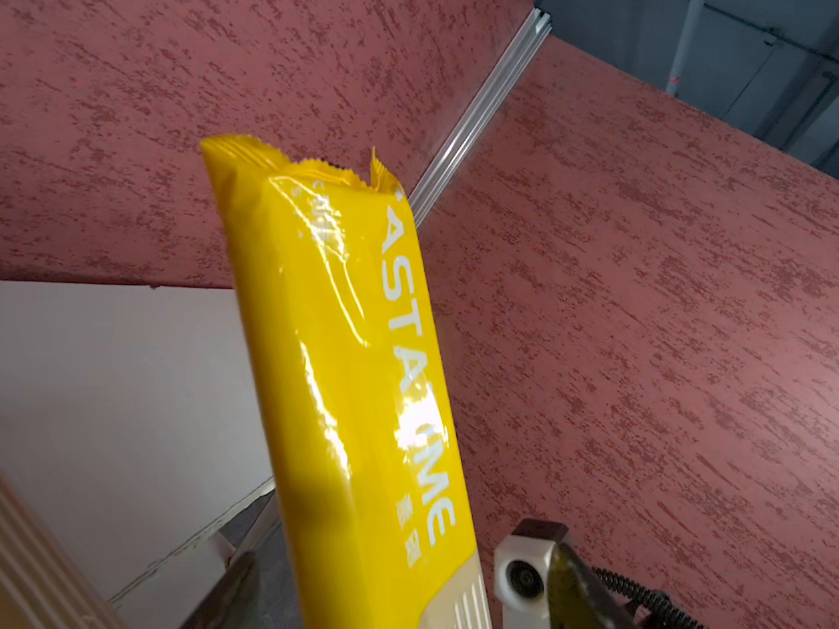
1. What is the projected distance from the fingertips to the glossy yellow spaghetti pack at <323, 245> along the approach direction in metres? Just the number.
0.040
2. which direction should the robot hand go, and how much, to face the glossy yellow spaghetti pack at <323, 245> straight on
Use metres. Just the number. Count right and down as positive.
(-0.018, -0.054)
